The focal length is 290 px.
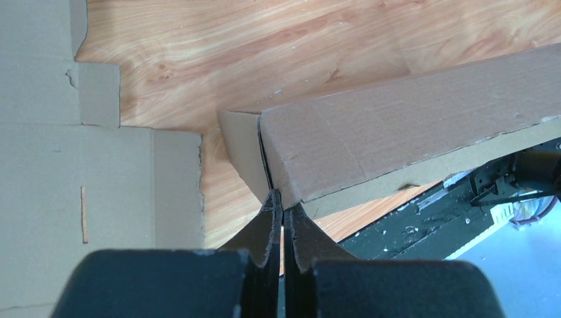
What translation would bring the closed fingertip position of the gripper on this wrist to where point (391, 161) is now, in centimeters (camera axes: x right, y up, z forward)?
(5.7, 1.7, 0.1)

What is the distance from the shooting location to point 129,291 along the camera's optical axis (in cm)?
3.0

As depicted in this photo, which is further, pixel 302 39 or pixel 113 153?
pixel 302 39

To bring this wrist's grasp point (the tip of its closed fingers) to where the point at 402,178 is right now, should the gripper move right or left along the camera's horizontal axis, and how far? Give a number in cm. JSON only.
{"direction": "right", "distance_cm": 6.5}

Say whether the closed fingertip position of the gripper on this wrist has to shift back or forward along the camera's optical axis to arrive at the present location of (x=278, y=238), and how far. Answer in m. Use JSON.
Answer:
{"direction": "back", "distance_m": 0.060}

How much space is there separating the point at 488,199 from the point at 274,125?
438mm

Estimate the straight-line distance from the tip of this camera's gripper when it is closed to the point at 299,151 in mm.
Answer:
24

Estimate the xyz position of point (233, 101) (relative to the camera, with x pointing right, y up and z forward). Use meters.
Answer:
(-0.057, 0.066, 0.317)

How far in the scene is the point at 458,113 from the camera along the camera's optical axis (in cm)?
18.0

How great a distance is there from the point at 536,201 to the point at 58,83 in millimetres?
704

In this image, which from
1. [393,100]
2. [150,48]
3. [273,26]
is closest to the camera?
[393,100]

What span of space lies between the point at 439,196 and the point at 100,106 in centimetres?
44.8

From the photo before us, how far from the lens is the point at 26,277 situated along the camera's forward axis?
27.8 centimetres

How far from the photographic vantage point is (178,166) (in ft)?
0.992

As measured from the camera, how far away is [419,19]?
0.377 metres

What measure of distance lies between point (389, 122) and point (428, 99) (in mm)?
40

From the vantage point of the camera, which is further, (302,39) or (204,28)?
(302,39)

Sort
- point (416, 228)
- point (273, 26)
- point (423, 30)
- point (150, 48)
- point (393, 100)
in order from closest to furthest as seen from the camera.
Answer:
point (393, 100), point (150, 48), point (273, 26), point (423, 30), point (416, 228)

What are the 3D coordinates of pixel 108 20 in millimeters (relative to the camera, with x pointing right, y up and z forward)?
(-170, 135, 270)

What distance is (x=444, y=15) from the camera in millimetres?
388

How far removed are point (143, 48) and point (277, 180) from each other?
0.744ft

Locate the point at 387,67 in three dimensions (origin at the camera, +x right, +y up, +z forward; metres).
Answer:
(0.132, 0.122, 0.371)

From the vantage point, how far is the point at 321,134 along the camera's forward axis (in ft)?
0.523

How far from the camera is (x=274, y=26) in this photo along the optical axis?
0.320m

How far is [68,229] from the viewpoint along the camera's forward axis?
0.928 ft

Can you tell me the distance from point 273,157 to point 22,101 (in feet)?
0.859

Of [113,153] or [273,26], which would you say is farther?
[273,26]
